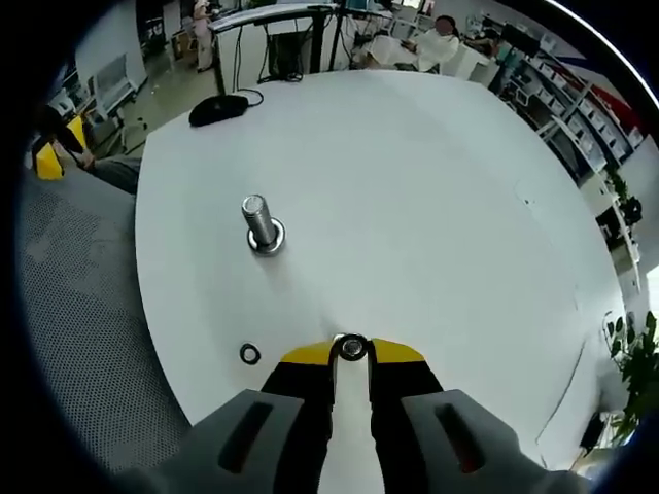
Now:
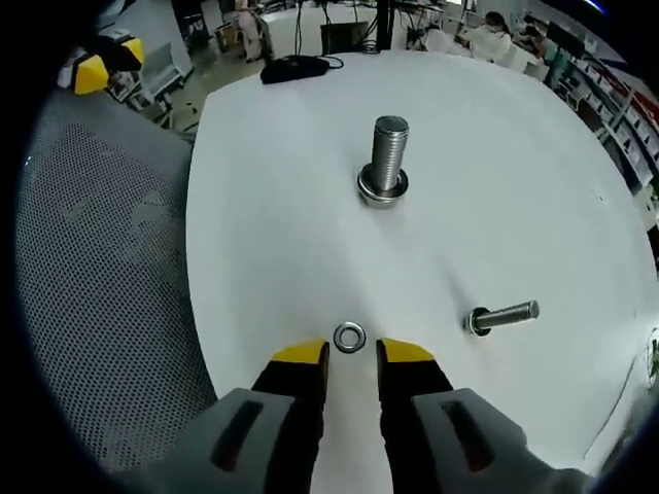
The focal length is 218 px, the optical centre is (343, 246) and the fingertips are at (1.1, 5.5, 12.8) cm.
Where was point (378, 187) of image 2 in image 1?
[262, 243]
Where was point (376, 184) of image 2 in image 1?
[260, 241]
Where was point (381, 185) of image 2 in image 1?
[262, 242]
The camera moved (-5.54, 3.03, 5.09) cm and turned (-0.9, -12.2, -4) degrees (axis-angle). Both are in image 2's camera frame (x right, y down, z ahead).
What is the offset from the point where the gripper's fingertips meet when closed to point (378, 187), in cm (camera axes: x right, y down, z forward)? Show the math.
Match in image 1: (262, 243)
Lens distortion: too large to triangulate
Estimated depth ≈ 14.4 cm
Right of the camera = (x - centre x) * depth / focal length = (378 - 343) * 14.4 / 218 = 2.3 cm
Down from the camera = (y - centre y) * depth / focal length = (187 - 246) * 14.4 / 218 = -3.9 cm
From the fingertips = (right, down, depth) - fingertips = (2.3, -3.9, 14.4) - (1.1, 5.5, 12.8) = (1.2, -9.4, 1.6) cm
Between the fingers? no
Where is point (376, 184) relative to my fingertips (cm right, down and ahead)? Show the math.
Match in image 1: (260, 241)
Lens distortion: too large to triangulate
Estimated depth ≈ 14.3 cm
Right of the camera ≈ 2.3 cm
Down from the camera ≈ -4.2 cm
From the fingertips = (right, down, depth) - fingertips = (2.3, -4.2, 14.3) - (1.1, 5.5, 12.8) = (1.2, -9.7, 1.5) cm
Between the fingers? no
